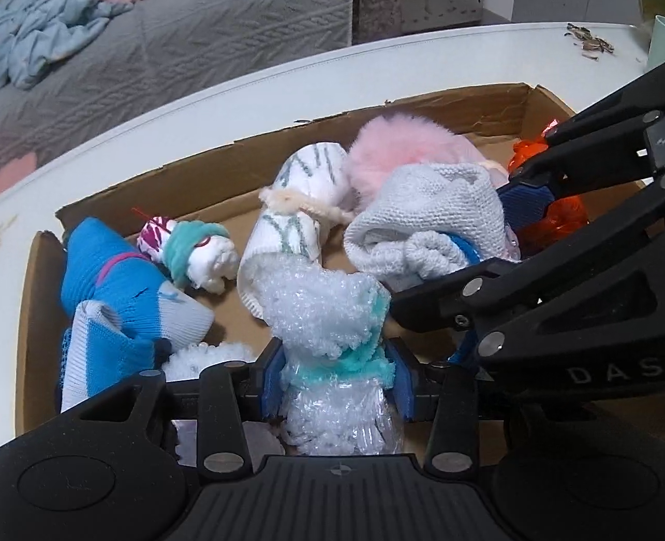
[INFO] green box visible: No.
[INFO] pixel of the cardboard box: x=39, y=280
